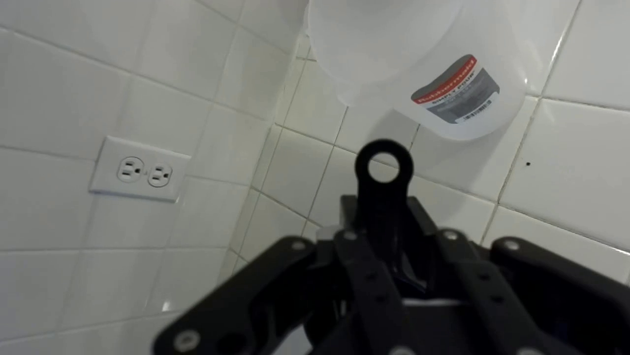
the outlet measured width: 7 centimetres
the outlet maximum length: 11 centimetres
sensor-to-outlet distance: 46 centimetres
